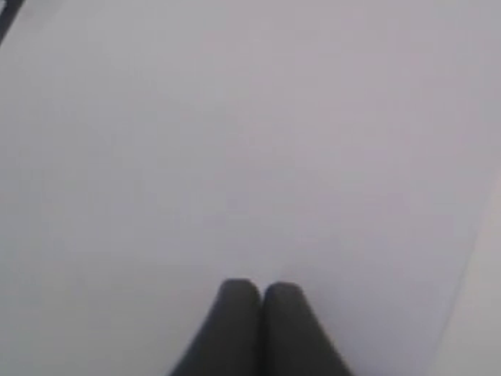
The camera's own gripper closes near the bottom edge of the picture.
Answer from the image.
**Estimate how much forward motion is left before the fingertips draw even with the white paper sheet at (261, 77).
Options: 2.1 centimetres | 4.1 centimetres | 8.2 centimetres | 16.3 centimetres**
4.1 centimetres

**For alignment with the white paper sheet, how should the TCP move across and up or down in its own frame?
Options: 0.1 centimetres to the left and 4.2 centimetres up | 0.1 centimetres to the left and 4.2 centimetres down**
0.1 centimetres to the left and 4.2 centimetres up

